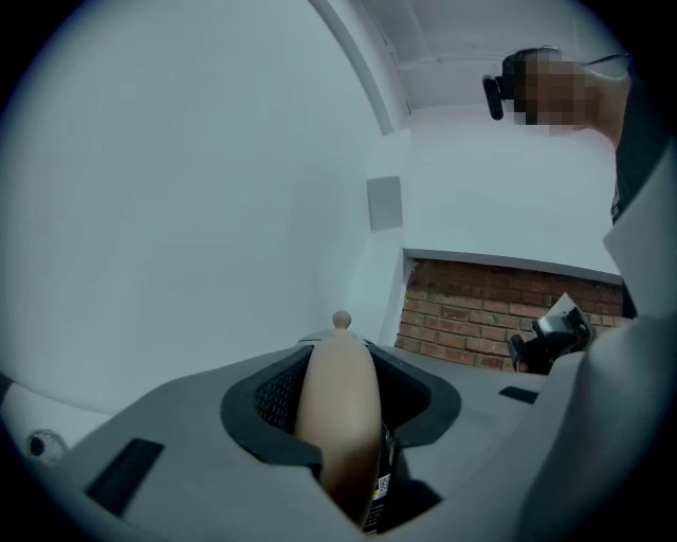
Kindly provide the distance between the surface at (467, 172) and the surface at (197, 219). In mm, please. Digits only. Answer: 1101
How far from the camera would you say the surface at (407, 224) is, in mm? Digits only. Answer: 679
Under 100 millimetres from the camera, the surface at (197, 219)? Answer: No
What depth does the camera see the surface at (217, 312) at, in mm? Digits only. Answer: 229
Quick check: how far is the surface at (217, 312) from the surface at (408, 241), in mm? Digits only. Answer: 698
